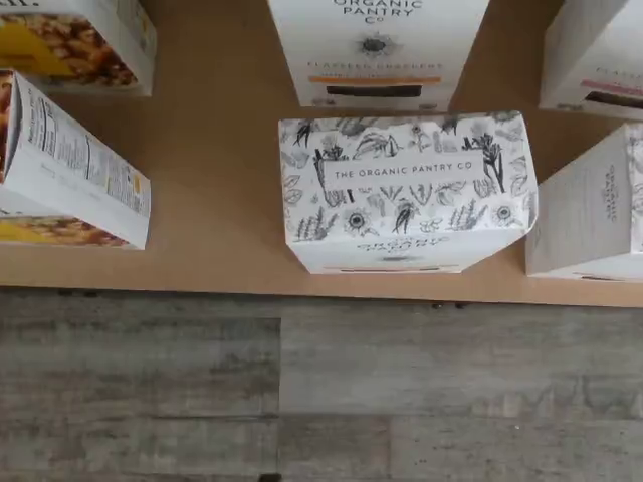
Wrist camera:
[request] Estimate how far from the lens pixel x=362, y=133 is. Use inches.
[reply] 11.7 inches
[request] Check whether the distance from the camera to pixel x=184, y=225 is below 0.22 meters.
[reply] No
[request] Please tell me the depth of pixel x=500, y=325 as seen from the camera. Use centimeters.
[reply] 53.9 centimeters
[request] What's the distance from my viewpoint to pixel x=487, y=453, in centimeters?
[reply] 52.2 centimeters
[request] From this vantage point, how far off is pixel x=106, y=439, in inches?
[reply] 21.2 inches
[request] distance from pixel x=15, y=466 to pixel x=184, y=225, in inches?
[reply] 10.6 inches
